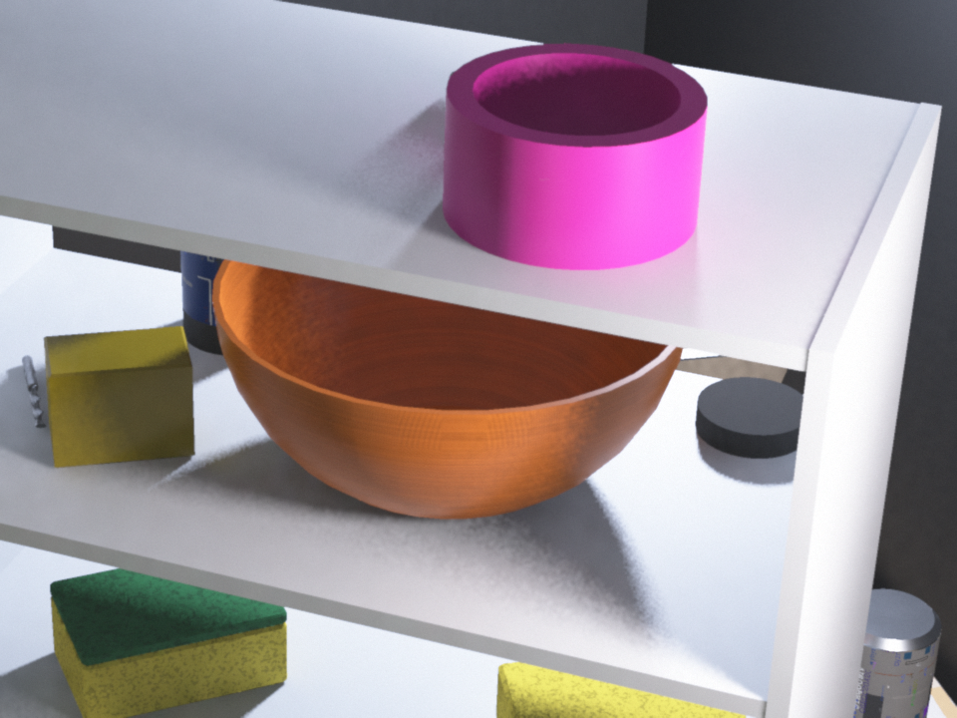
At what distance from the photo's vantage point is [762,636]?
0.894m

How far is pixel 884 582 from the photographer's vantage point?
1.467m

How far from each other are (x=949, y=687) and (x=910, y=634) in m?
0.218

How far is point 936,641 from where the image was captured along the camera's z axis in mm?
1198

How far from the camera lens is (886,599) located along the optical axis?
1219 millimetres

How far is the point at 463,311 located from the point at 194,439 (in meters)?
0.135

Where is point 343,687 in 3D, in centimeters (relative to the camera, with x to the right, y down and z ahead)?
(-6.4, 15.5, 109.9)

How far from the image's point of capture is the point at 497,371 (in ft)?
3.407

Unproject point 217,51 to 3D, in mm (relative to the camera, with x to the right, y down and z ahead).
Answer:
(-112, -132, 996)

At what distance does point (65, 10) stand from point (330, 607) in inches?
12.08

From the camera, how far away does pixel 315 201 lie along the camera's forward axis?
0.871m

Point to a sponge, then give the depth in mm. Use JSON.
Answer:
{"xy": [160, 642], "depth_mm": 1058}

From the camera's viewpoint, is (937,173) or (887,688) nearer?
(887,688)

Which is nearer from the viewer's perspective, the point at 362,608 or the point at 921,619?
the point at 362,608

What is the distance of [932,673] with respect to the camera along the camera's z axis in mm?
1210

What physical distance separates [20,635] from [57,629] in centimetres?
4.0

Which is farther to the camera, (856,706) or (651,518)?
(856,706)

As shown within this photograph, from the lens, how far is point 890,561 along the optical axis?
57.27 inches

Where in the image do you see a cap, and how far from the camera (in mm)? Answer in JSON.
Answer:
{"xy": [750, 417], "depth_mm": 1013}
